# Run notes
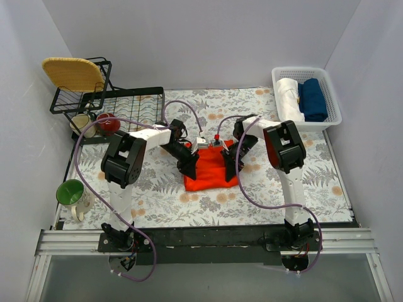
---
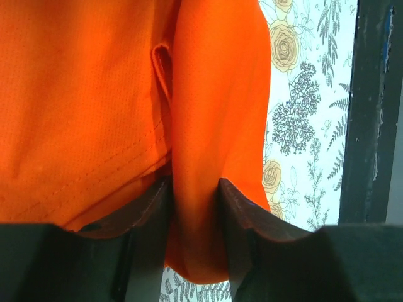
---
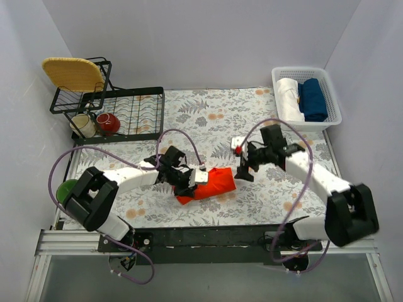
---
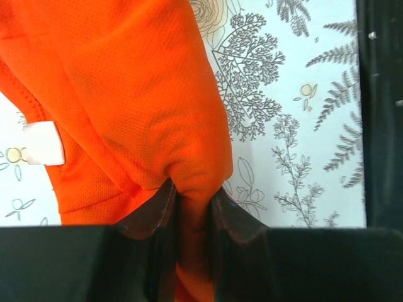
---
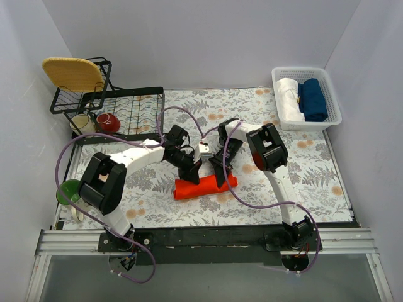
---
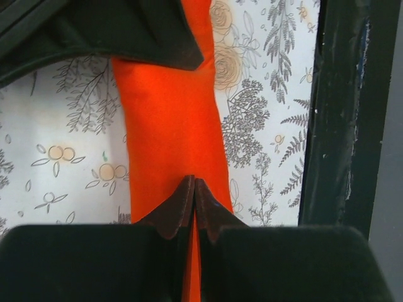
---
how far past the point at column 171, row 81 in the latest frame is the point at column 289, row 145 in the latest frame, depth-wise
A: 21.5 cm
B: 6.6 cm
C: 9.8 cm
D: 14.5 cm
C
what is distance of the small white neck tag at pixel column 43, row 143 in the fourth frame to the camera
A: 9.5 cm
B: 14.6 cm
B
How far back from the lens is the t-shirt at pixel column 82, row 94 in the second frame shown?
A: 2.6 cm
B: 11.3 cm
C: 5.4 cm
B
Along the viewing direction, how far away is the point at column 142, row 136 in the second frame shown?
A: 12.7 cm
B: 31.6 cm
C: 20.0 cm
A
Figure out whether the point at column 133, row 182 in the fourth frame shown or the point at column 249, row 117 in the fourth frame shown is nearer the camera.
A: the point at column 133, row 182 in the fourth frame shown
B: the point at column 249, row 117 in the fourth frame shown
A
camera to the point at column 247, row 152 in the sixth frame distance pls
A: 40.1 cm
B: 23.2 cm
B
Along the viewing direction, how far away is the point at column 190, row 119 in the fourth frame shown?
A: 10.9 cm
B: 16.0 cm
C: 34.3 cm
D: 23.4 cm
A
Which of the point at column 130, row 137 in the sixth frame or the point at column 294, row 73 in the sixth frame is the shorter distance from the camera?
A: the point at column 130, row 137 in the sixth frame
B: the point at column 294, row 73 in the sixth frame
A
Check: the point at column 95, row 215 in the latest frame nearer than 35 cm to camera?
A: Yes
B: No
A
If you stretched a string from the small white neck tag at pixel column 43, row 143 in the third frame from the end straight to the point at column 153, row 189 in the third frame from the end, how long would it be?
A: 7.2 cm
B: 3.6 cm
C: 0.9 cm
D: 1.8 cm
A
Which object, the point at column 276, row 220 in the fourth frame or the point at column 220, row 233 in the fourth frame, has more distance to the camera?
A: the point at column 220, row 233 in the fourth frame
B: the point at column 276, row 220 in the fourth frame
B
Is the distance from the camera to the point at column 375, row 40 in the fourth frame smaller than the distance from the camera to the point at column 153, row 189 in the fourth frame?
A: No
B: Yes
A
